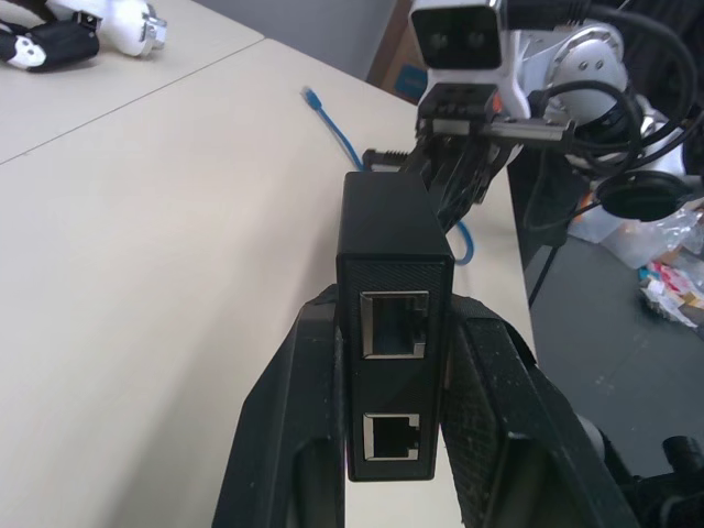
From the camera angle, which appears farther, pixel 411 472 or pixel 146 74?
pixel 146 74

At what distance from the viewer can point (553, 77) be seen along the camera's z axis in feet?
1.002

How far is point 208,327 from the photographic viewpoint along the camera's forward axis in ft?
0.784

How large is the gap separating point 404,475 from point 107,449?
0.146 m

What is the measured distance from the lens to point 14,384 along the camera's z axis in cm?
18.4

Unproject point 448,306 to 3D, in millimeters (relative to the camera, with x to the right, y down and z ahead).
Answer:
(18, 7, 79)

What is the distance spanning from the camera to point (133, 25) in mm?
401

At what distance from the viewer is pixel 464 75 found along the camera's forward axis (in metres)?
0.242

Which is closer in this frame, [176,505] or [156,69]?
[176,505]

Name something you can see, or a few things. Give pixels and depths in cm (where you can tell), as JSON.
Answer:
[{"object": "blue cable", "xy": [341, 138]}, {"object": "box", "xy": [393, 319], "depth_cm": 7.9}]

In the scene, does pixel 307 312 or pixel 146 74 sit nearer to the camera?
pixel 307 312

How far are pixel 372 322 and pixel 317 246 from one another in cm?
24.2

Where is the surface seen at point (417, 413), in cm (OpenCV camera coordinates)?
(1.3, 2.9, 8.5)

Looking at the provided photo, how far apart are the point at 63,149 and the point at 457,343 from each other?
33.3 centimetres

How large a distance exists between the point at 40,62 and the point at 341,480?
1.427 ft

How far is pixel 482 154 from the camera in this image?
0.784 feet

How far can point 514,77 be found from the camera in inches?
9.46

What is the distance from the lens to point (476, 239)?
411mm
